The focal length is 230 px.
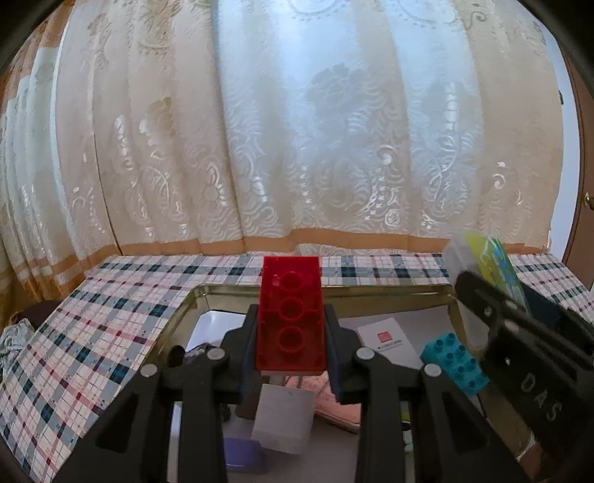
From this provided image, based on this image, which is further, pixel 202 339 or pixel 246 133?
pixel 246 133

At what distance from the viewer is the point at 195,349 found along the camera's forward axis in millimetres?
173

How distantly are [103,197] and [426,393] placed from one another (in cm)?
55.3

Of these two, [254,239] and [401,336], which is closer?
[401,336]

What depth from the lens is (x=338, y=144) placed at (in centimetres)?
29.9

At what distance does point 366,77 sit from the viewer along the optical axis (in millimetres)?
224

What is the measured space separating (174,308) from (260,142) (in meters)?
0.254

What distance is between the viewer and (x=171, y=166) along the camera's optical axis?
12.68 inches

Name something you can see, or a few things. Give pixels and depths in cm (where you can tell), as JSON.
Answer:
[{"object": "grey block", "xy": [284, 418], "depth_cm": 11.8}, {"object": "teal brick", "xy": [455, 364], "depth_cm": 12.5}, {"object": "shallow metal tray", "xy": [390, 291], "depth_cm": 21.6}, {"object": "red building brick", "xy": [290, 316], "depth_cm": 10.8}, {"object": "lace curtain", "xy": [297, 130]}]

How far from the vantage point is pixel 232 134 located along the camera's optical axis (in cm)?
27.6

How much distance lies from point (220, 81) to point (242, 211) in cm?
20.6

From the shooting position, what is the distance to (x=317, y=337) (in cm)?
10.0

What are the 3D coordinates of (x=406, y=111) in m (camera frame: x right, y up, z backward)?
(0.165, 0.202, -0.245)

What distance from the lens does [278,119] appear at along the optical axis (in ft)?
0.952

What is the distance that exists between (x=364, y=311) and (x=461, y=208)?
26.7 centimetres

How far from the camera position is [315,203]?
0.357 m

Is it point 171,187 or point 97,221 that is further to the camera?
point 97,221

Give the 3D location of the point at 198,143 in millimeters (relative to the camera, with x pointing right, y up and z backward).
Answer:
(-138, 165, -291)
